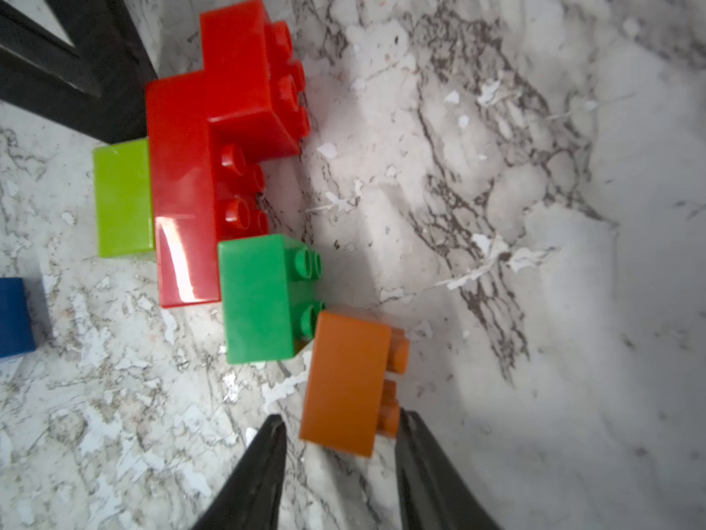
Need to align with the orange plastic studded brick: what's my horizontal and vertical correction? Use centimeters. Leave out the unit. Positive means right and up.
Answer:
[0.2, 2.9]
